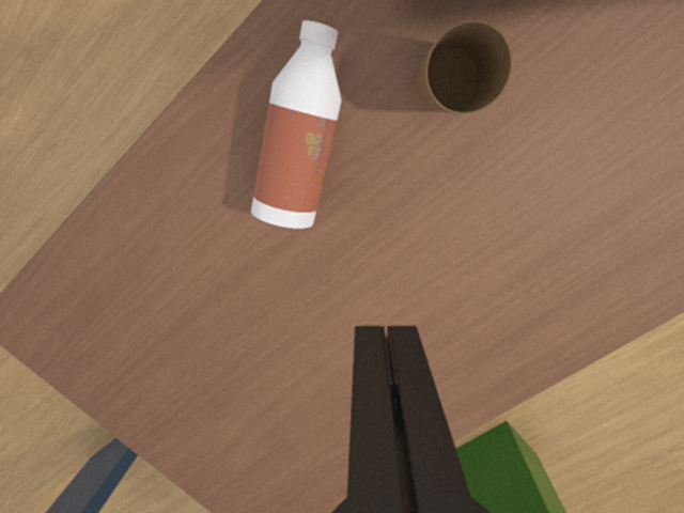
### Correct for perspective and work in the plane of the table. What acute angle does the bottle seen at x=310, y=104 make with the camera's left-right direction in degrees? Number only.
76

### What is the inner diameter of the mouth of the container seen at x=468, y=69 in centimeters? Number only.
5.9

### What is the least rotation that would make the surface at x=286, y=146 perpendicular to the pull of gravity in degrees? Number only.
6

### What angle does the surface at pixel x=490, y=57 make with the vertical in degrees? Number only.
2

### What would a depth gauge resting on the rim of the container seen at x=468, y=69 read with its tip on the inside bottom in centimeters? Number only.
7.7

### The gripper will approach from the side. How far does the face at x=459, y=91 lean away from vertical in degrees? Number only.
90

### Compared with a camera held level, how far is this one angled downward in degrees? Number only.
70

